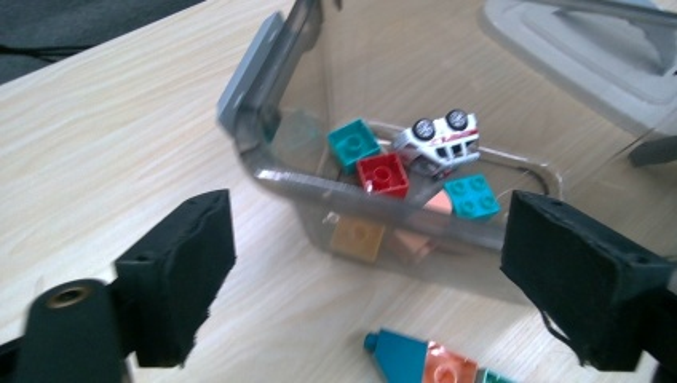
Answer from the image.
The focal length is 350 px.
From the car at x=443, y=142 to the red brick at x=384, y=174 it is 4.9 cm.
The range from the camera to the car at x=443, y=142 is 25.4 cm.
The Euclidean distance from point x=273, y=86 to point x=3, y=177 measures 27.5 cm.
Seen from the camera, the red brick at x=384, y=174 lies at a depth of 26.8 cm.
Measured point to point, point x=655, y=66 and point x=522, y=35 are 7.5 cm apart.
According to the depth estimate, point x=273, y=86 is 16.6 cm from the camera.
